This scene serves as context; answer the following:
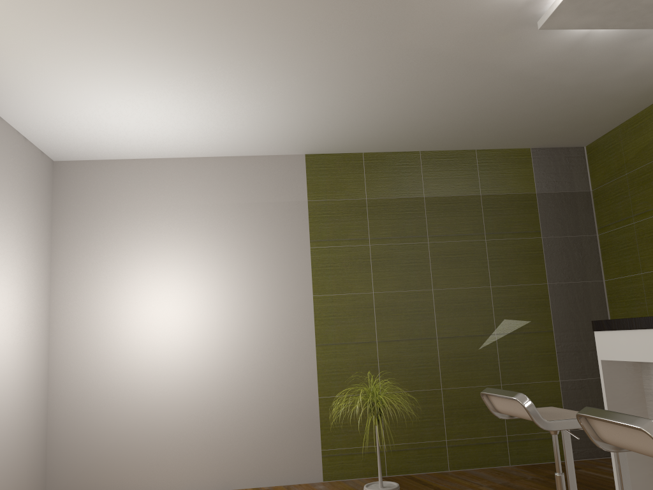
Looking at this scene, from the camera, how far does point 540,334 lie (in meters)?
4.92

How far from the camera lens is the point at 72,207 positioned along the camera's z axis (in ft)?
15.6

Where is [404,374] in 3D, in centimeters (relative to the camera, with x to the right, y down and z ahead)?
(66, 109, 475)

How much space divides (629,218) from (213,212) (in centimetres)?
348

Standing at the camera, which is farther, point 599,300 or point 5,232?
point 599,300

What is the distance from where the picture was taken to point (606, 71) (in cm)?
372

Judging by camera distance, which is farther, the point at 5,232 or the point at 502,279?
the point at 502,279

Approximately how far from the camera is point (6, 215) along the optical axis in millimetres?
3884

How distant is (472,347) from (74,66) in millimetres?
3670

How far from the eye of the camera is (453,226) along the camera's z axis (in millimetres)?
5014

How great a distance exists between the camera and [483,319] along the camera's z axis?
489 centimetres

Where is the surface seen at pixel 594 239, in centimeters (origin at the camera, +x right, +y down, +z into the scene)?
(242, -5, 511)

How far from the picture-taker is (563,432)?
268 cm

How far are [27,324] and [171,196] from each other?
4.88ft

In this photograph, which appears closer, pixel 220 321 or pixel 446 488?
pixel 446 488

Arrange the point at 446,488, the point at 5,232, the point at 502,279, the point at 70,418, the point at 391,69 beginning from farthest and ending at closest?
the point at 502,279 → the point at 70,418 → the point at 446,488 → the point at 5,232 → the point at 391,69

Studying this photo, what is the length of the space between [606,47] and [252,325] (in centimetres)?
323

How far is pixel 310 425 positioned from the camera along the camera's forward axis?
15.1 ft

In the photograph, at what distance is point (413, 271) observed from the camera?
4.91 metres

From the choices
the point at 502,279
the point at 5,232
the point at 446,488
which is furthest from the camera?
the point at 502,279

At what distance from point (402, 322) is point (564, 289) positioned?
1.49 m

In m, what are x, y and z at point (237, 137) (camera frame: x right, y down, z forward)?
(-0.71, -0.86, 4.51)

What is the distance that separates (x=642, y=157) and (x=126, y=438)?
464 cm
